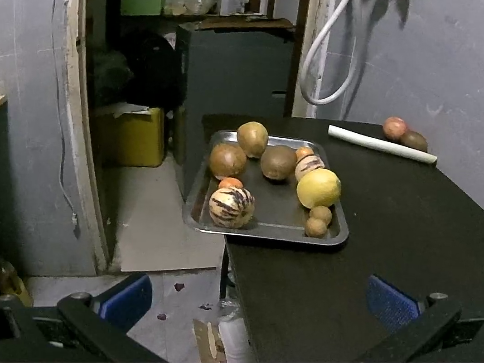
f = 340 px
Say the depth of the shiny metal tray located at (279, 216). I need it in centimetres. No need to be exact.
45 centimetres
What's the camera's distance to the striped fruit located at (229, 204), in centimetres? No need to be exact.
38 centimetres
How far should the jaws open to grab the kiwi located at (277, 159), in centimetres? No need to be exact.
5 centimetres
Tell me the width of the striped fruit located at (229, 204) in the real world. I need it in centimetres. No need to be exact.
5 centimetres
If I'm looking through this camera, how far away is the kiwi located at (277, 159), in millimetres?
500 millimetres
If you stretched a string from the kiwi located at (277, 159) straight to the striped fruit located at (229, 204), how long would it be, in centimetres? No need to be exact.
15 centimetres
